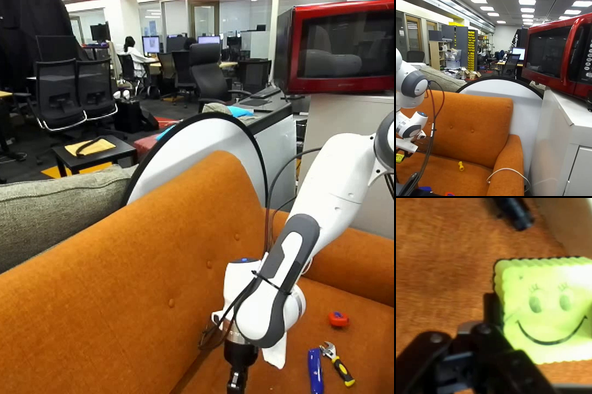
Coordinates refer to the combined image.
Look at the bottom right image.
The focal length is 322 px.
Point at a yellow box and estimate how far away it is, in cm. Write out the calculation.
Location: (550, 316)
Edges: (547, 258), (551, 362)
Size in the image = sqrt((551 - 547)^2 + (362 - 258)^2) = 104 px
Physical size ≈ 4.9 cm
Distance from the camera = focal length * physical size / size in the image = 322 * 4.9 / 104 = 15.2 cm
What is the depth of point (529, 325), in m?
0.147
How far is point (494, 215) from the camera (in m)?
0.211
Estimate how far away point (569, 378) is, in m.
0.288
